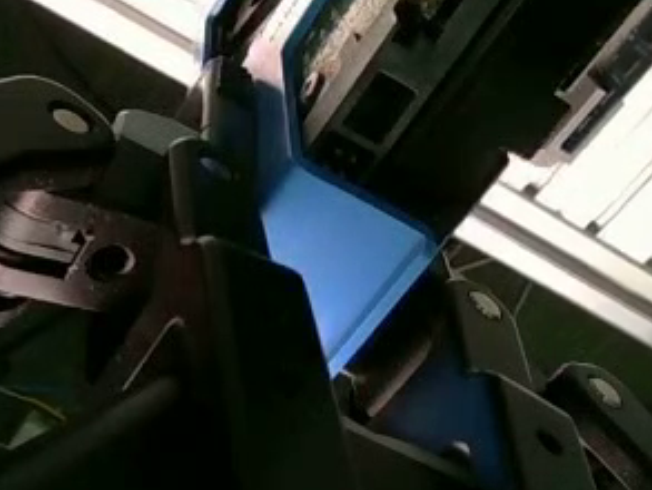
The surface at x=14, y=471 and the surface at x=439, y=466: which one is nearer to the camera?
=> surface at x=14, y=471
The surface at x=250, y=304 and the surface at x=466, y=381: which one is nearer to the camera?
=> surface at x=250, y=304
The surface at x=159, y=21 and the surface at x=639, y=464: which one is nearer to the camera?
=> surface at x=639, y=464
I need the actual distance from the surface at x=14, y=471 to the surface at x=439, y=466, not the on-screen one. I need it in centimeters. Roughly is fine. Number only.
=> 5
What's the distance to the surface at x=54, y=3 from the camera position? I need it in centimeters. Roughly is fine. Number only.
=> 38
